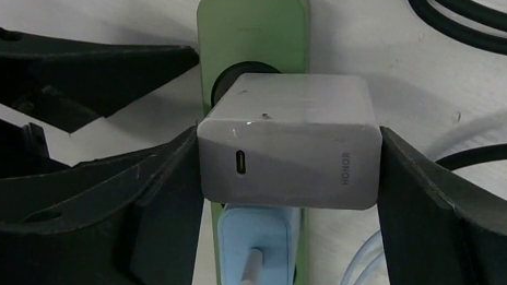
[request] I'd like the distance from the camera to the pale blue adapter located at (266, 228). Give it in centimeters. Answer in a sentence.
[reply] Relative to the camera, the pale blue adapter located at (266, 228) sits at a depth of 15.4 centimeters.
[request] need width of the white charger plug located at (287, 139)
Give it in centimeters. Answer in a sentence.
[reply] The white charger plug located at (287, 139) is roughly 5.4 centimeters across.
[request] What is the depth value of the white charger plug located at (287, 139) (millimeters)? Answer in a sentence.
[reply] The range from the camera to the white charger plug located at (287, 139) is 126 millimeters.
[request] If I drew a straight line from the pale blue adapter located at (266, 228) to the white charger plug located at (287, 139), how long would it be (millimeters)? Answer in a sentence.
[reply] The segment joining the pale blue adapter located at (266, 228) and the white charger plug located at (287, 139) has a length of 46 millimeters.
